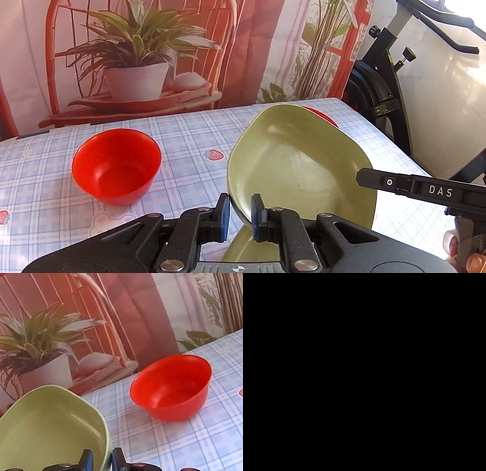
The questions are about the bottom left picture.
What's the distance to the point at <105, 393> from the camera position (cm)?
around 46.1 cm
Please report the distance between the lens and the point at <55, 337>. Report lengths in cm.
around 53.5 cm
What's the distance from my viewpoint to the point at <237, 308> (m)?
around 0.540 m
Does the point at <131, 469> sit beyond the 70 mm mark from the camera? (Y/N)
Y
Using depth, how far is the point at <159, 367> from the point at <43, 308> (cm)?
around 30.3 cm
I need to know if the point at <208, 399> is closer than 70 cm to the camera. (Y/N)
Y
